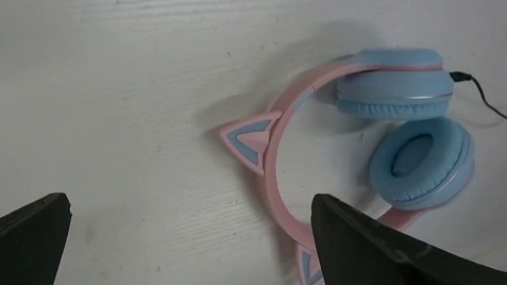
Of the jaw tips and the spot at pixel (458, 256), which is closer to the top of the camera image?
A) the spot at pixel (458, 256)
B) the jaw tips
B

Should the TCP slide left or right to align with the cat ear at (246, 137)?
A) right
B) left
A

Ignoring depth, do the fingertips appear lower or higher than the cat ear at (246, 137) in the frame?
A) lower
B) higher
A

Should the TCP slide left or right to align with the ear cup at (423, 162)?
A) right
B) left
A

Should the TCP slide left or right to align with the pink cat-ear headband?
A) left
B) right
B

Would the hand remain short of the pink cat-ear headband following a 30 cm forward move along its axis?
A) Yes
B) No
B

